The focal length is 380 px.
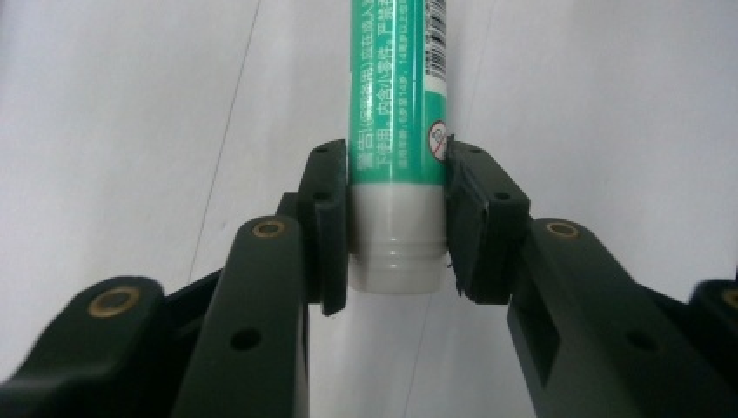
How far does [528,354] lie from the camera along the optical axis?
71 mm

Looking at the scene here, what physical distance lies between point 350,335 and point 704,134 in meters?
0.15

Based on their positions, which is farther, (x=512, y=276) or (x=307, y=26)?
(x=307, y=26)

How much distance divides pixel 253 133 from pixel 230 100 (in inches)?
0.64

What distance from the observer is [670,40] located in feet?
0.48

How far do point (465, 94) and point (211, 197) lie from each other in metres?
0.11

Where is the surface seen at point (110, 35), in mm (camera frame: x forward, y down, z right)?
(152, -70, -105)

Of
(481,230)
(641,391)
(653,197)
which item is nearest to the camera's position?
(641,391)

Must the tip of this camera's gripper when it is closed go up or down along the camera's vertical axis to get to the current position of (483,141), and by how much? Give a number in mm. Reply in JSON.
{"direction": "up", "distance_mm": 21}

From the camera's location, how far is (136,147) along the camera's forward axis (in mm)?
149

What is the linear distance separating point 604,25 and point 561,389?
5.80 inches

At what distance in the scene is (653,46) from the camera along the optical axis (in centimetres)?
14.6

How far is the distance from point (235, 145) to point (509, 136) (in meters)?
0.11

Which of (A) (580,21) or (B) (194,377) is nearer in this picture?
(B) (194,377)

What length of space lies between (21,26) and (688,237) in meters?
0.28

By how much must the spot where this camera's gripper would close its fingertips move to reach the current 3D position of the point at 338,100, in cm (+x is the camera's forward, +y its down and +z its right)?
(4.0, -3.8, -1.7)

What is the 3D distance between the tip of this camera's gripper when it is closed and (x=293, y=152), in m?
0.06

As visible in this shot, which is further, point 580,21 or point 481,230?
point 580,21

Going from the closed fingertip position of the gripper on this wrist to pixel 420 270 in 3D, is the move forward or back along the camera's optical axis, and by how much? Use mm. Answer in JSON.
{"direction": "back", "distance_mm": 26}

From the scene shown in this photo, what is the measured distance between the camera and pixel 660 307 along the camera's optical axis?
0.208 ft

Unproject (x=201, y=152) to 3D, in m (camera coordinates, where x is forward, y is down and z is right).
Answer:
(0.148, -0.022, -0.066)

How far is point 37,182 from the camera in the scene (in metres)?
0.15

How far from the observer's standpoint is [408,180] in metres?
0.08

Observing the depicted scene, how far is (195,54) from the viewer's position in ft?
0.49

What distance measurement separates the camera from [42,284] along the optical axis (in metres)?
0.15

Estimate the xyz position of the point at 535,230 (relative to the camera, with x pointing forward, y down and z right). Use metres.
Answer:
(0.072, 0.004, 0.032)

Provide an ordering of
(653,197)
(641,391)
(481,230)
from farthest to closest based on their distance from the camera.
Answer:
(653,197) > (481,230) > (641,391)
